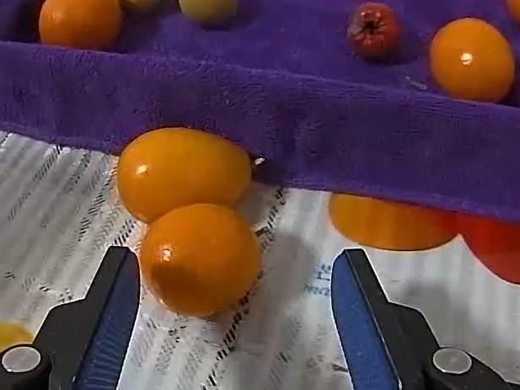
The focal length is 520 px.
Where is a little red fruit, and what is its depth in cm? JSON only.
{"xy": [372, 33], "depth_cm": 20.0}
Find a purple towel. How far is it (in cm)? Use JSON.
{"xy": [308, 94], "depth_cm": 15.4}
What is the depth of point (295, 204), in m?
0.170
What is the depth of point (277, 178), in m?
0.175
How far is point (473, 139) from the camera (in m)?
0.142
